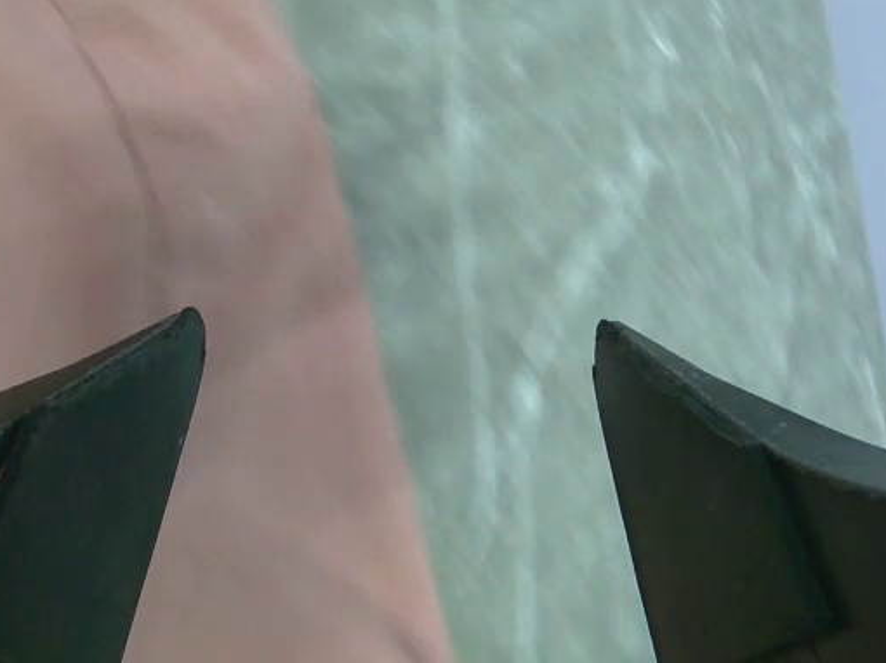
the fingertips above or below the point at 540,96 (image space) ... below
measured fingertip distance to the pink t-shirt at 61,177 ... 0.116 meters
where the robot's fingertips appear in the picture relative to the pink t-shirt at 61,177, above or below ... below
